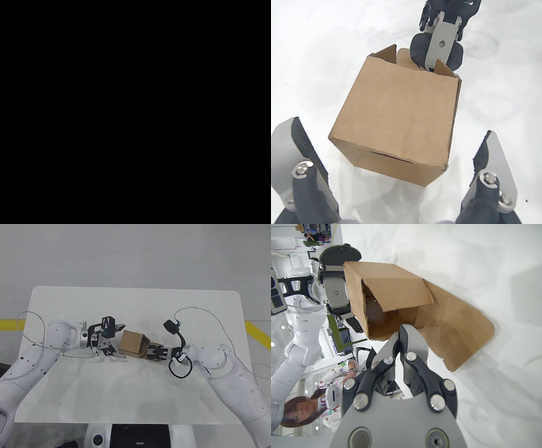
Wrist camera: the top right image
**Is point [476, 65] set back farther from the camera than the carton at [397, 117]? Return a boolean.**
True

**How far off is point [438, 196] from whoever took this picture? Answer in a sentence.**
It's about 17.1 cm away.

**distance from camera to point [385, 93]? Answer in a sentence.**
That's 12.6 cm.

